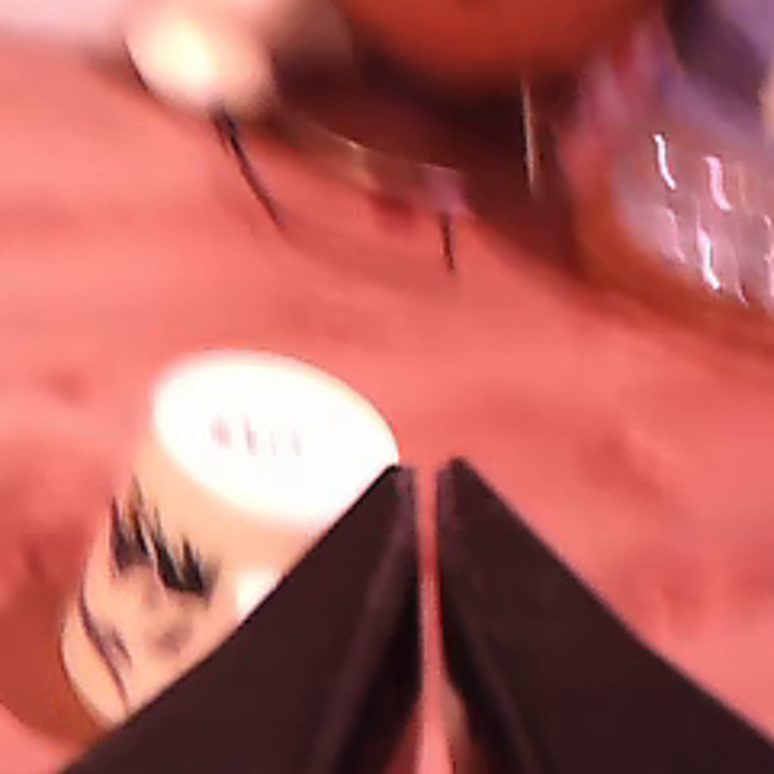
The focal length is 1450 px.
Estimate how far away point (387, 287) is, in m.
0.704
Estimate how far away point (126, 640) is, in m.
0.395
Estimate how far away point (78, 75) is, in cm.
81.9
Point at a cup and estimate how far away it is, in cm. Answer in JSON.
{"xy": [210, 528], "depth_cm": 37.3}
